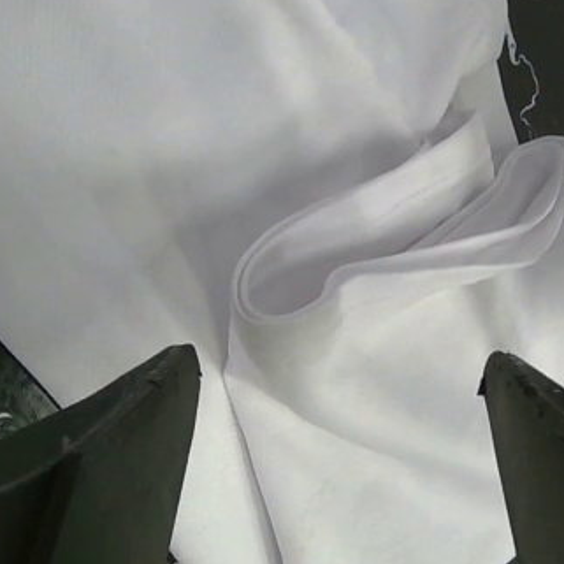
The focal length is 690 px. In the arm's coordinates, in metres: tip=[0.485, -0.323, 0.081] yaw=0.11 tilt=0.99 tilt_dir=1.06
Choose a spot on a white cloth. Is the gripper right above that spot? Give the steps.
White cloth: at (94, 64)
Where the gripper would land: (198, 323)
Gap right in the picture ~ -0.030 m
Gap up in the picture ~ 0.068 m
Picture right, in the arm's axes = (cos(yaw), sin(yaw)) = (cos(0.11), sin(0.11)) = (0.994, 0.110)
Picture up, in the arm's axes = (-sin(yaw), cos(yaw)) = (-0.110, 0.994)
Move = gap right * picture right + gap up * picture up = -0.030 * (0.994, 0.110) + 0.068 * (-0.110, 0.994) = (-0.037, 0.064) m
Goal = tip + move = (0.485, -0.323) + (-0.037, 0.064) = (0.448, -0.259) m
Length of the move = sqrt((-0.037)**2 + 0.064**2) = 0.074 m
Lined up (within 0.02 m)? 0.074 >= 0.02, so no
